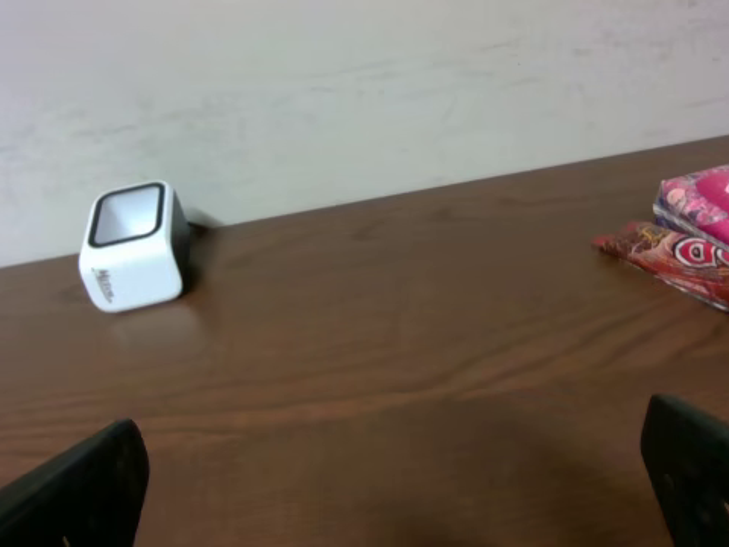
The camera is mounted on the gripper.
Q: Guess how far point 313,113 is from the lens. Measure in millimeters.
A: 559 mm
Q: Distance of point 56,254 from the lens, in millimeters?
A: 636 mm
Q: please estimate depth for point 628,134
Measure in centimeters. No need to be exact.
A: 59 cm
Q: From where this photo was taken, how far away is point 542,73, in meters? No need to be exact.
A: 0.55 m
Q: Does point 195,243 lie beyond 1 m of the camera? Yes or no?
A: no
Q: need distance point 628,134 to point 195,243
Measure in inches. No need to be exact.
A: 21 in
